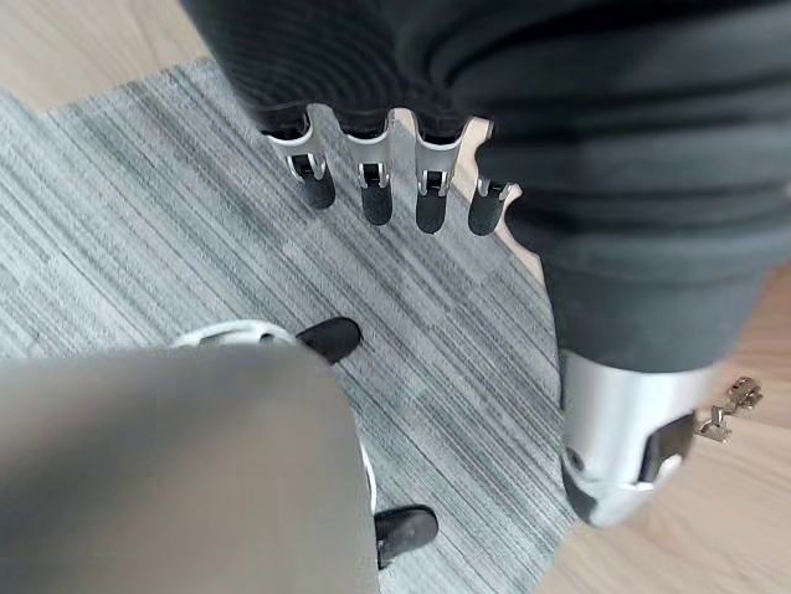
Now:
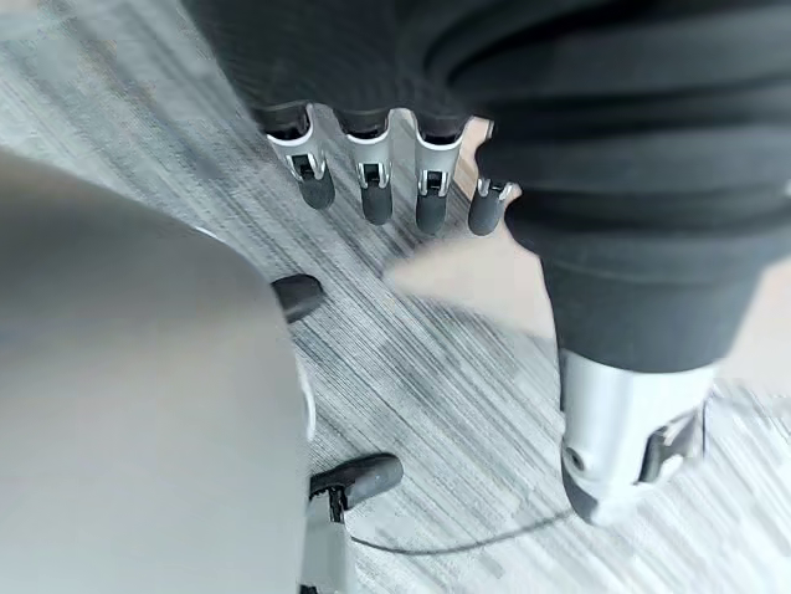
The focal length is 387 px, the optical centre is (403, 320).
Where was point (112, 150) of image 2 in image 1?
[177, 213]
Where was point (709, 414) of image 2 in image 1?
hidden
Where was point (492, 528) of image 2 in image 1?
out of view
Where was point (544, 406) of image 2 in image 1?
hidden
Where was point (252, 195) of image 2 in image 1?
[301, 249]
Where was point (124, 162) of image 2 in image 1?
[187, 222]
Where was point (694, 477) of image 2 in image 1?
hidden
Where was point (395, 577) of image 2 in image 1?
out of view
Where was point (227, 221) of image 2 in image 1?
[278, 274]
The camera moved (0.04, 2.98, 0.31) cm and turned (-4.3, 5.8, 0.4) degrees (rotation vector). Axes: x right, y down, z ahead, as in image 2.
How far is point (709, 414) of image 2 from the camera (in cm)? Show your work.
Same point in image 1: hidden, so can't triangulate
Depth ~ 79.2 cm
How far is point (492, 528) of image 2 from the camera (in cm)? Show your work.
Same point in image 1: out of view, so can't triangulate
Depth ~ 69.7 cm
